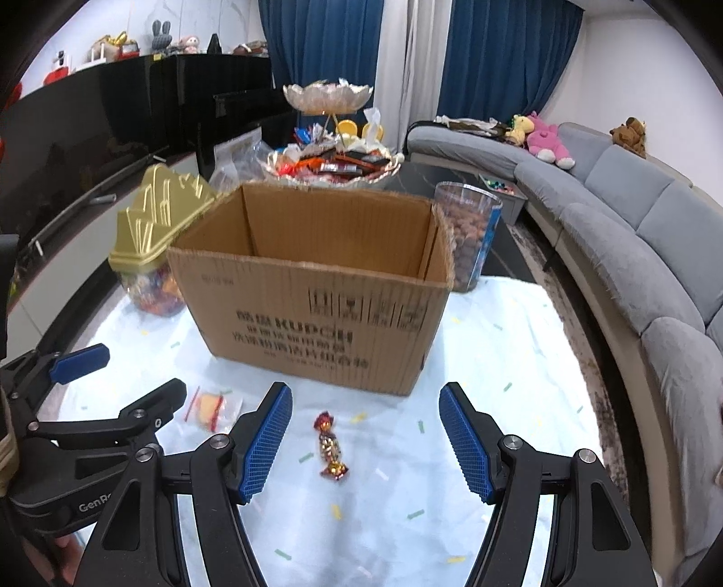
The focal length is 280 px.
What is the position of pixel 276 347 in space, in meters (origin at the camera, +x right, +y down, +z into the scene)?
(-0.083, 0.034, 0.247)

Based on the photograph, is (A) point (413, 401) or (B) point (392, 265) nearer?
(A) point (413, 401)

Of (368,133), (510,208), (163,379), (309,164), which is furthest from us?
(510,208)

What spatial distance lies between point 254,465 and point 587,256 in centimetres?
116.6

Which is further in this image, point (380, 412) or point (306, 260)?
point (306, 260)

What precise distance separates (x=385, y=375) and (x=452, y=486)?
0.124 meters

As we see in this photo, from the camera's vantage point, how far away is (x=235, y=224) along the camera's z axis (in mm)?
294

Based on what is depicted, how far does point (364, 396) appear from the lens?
0.898ft

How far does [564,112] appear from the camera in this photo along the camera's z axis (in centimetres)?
163.9

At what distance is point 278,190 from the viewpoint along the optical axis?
287 mm

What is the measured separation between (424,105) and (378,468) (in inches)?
105.48

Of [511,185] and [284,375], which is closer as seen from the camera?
[284,375]

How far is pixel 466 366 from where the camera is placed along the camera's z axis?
305mm

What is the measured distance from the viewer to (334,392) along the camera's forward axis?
0.900ft

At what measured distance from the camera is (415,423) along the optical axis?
255mm

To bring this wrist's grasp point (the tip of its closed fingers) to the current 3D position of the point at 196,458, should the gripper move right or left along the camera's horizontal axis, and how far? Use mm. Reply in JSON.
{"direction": "left", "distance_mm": 53}

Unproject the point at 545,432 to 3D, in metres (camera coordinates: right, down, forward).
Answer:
(0.200, 0.136, 0.242)

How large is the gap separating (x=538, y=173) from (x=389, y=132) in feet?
4.651

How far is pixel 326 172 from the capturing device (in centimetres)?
45.1

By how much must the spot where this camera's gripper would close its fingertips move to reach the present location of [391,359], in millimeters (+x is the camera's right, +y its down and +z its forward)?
(20, 4, 99)

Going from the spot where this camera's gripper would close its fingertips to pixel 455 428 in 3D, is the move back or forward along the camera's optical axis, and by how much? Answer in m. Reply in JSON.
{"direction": "back", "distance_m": 0.030}

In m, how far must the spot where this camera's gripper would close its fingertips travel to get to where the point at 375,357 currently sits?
0.101

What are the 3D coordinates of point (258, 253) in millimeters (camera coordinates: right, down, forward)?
(-145, -77, 353)

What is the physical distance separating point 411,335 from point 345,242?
16.5cm

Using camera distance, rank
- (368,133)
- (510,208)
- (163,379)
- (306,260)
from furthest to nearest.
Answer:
(510,208) > (368,133) > (306,260) > (163,379)

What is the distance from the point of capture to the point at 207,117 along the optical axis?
113.2 centimetres

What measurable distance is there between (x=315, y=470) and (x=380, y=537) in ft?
0.276
